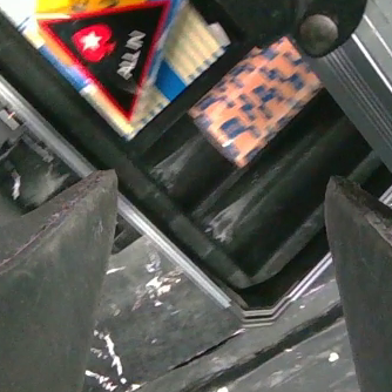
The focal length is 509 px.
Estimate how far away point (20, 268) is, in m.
0.082
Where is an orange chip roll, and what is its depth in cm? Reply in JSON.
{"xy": [255, 99], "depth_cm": 24.5}
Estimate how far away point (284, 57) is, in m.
0.246
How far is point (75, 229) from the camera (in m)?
0.111
